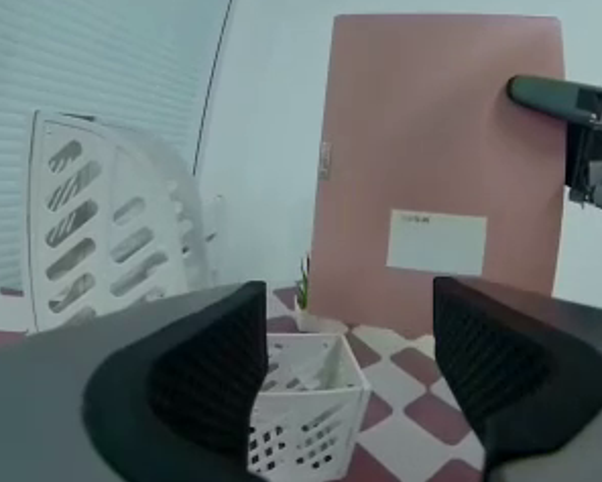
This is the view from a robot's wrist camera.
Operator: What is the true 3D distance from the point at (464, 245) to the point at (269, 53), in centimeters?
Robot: about 100.5 centimeters
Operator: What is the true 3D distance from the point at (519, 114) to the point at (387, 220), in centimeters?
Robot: about 15.8 centimeters
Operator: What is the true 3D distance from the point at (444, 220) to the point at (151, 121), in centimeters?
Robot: about 67.6 centimeters
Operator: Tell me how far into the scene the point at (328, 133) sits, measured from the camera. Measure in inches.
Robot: about 10.9 inches
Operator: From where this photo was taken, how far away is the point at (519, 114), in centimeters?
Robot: about 21.5 centimeters
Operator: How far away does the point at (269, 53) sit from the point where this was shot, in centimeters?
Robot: about 96.2 centimeters
